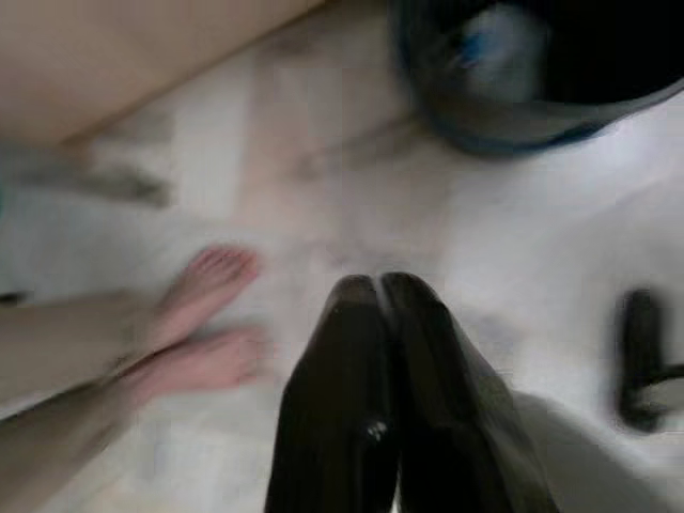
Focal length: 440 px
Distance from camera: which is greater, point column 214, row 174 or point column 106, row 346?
point column 214, row 174
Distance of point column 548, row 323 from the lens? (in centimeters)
61.4 cm
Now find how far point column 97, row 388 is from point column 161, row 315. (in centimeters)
12.5 cm
